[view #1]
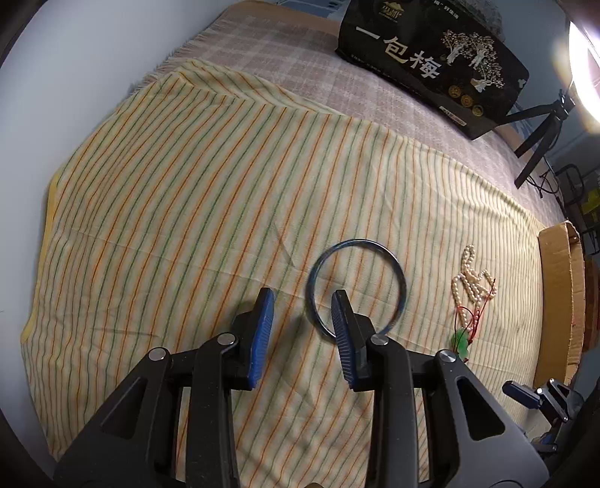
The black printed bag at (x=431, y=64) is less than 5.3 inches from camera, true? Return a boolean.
False

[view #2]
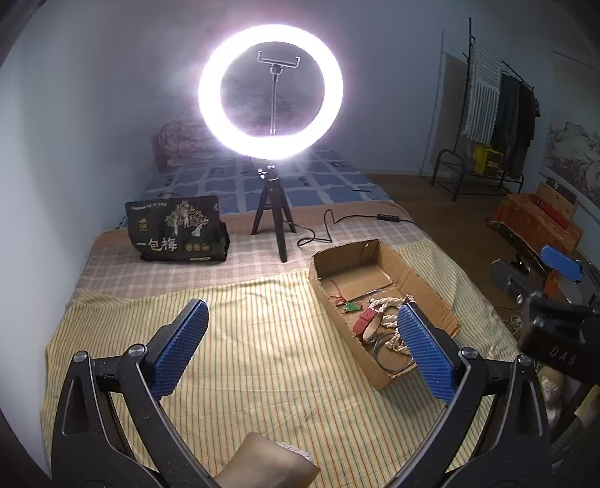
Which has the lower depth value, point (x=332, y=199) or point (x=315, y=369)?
Point (x=315, y=369), by the look of it.

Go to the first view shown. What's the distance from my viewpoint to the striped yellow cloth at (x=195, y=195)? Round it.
It's roughly 5 inches from the lens.

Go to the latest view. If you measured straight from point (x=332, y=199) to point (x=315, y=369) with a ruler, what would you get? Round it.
Close to 23 inches.

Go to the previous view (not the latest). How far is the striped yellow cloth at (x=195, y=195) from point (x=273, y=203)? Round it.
Roughly 2 inches.

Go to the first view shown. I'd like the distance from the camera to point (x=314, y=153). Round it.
Somewhere near 7 inches.

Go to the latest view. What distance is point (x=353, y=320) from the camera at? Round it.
Close to 15 inches.

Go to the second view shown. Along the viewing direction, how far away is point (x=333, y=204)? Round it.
Depth: 29 inches.

